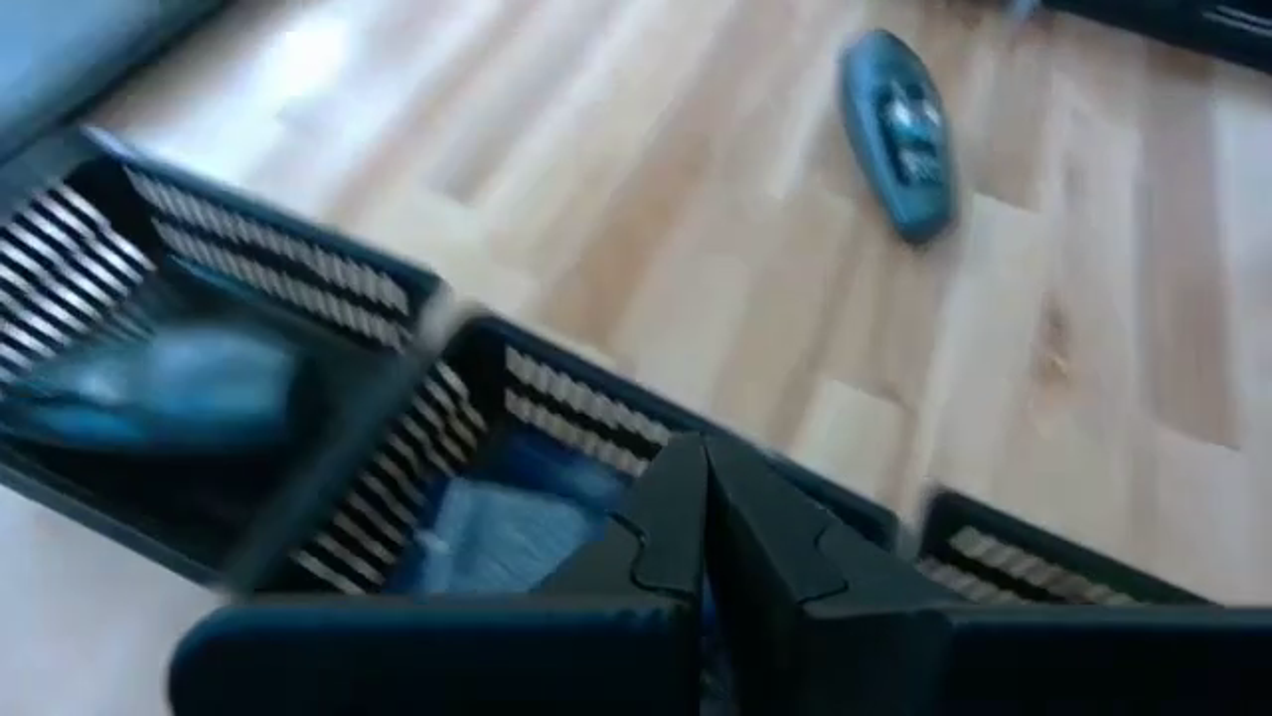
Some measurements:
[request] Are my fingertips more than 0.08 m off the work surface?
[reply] Yes
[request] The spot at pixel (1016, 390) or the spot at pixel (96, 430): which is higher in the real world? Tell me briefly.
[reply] The one that's higher is the spot at pixel (96, 430).
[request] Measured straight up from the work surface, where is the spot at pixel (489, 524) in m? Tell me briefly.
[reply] Measured up from the work surface, the spot at pixel (489, 524) is at 0.036 m.
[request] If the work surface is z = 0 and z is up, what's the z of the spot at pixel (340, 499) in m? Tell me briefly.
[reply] The spot at pixel (340, 499) is 0.050 m above the work surface.
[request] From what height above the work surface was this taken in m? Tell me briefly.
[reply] The camera is 0.239 m above the work surface.
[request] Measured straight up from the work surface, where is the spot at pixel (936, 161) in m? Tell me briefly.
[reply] The spot at pixel (936, 161) is 0.030 m above the work surface.
